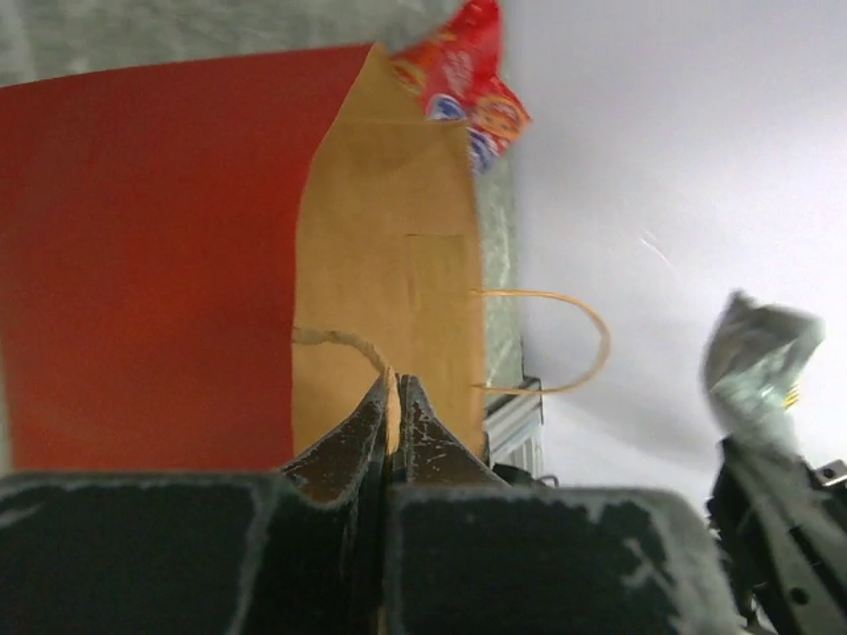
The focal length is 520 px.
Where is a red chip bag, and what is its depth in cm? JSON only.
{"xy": [463, 73], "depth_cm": 57.0}
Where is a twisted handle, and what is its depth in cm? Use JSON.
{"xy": [605, 344], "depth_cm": 85.9}
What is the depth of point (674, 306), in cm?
77.3
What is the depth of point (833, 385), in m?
0.68
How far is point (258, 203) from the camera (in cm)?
11.0
